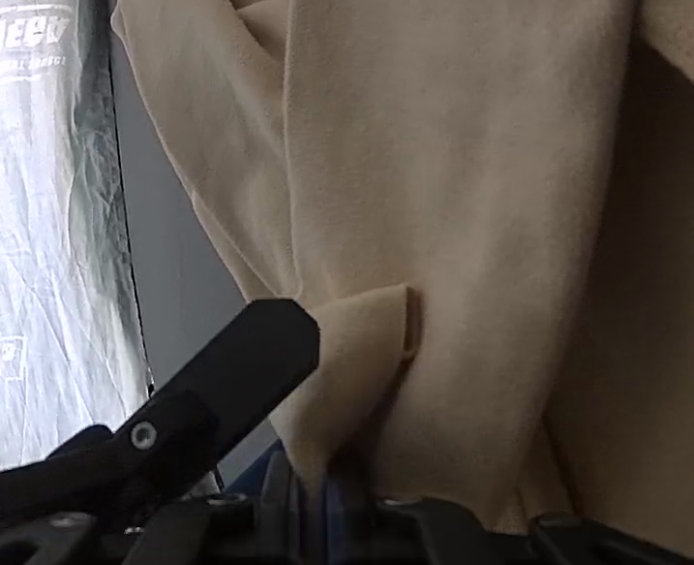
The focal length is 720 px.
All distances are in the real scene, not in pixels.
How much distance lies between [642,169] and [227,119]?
0.495 feet

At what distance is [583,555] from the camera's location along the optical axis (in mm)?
78

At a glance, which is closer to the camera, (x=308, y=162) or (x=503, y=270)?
(x=503, y=270)

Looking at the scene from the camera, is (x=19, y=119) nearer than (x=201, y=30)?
No

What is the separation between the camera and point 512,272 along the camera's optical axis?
11.4 centimetres

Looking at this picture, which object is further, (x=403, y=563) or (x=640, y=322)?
(x=640, y=322)

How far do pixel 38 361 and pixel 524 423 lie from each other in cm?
87.8

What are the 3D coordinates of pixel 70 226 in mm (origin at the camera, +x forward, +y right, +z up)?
(739, -299, 61)

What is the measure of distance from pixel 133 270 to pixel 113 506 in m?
0.685

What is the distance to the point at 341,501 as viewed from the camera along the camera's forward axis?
4.03 inches

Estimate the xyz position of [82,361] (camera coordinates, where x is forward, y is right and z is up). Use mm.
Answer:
(915, -352, -106)

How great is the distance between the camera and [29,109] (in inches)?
23.15

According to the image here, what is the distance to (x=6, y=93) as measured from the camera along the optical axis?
0.557m

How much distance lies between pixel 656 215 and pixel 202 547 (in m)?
0.090

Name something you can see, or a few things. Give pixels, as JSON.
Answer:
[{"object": "sleeve cuff", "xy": [361, 355]}]

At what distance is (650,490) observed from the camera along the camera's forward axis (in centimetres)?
13.5

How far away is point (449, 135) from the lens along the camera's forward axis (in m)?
0.124

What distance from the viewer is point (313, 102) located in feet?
0.517
